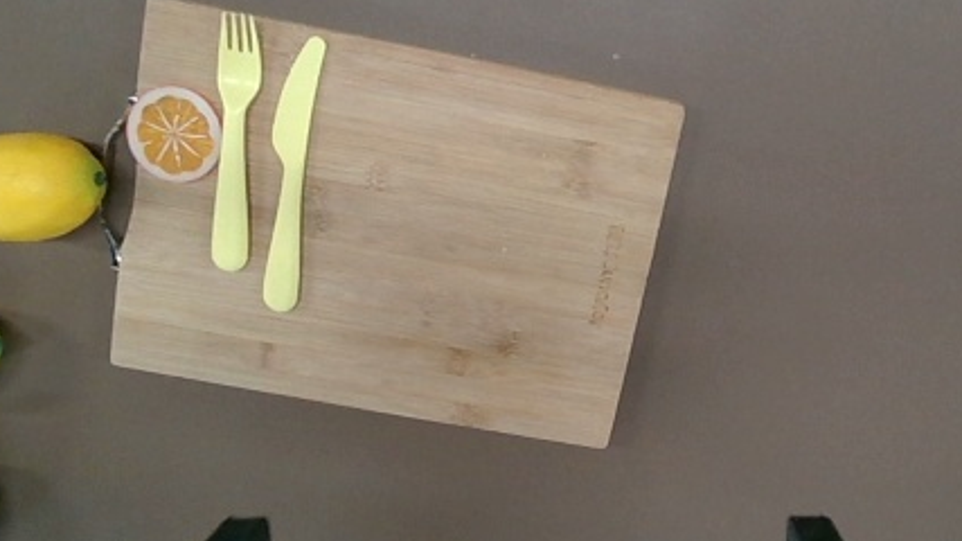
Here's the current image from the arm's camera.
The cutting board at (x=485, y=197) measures 12.7 inches across.
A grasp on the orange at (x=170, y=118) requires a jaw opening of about 2.2 inches.
